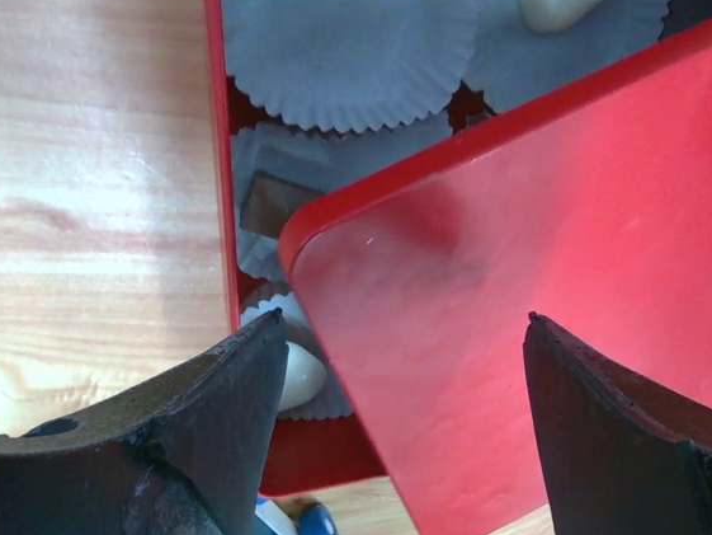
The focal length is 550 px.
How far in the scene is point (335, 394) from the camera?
0.816 ft

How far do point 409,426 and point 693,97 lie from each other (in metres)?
0.133

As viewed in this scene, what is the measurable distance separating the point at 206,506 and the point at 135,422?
0.078 feet

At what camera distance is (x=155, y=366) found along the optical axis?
9.66 inches

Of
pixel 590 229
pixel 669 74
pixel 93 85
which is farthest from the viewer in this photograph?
pixel 93 85

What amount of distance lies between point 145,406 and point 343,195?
0.235ft

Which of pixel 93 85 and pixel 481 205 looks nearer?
pixel 481 205

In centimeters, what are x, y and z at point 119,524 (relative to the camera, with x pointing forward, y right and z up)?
(6.6, -2.7, -2.9)

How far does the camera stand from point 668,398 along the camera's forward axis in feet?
0.279

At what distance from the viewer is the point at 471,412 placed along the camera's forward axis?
7.46 inches

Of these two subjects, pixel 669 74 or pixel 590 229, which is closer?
pixel 669 74

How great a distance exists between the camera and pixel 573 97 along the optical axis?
14.0 centimetres

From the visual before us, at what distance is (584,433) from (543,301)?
80 millimetres

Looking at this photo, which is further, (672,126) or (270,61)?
(270,61)

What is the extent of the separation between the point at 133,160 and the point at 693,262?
0.204m

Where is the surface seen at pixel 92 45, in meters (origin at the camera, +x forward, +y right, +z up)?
(0.179, -0.083, 0.070)

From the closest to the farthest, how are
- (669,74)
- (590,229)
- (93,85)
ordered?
(669,74)
(590,229)
(93,85)

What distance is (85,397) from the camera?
0.245 meters

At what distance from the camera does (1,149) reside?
18.9 centimetres

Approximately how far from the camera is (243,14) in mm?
171

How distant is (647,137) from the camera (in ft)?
0.489

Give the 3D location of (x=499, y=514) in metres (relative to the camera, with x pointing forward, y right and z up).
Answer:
(0.235, 0.063, -0.107)

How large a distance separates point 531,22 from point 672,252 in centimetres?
9.6
